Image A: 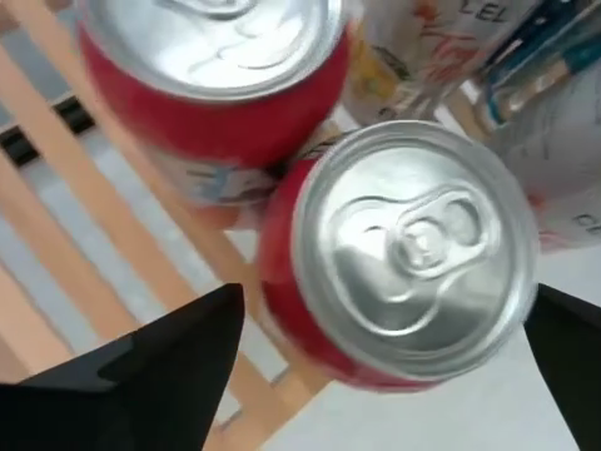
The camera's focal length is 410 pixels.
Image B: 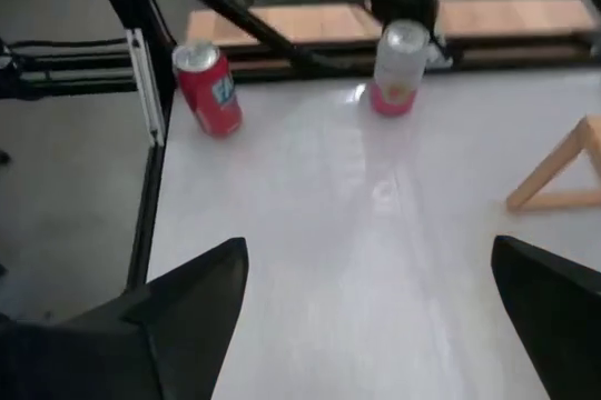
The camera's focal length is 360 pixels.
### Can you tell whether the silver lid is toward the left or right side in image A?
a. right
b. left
a

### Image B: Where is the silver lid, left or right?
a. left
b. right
a

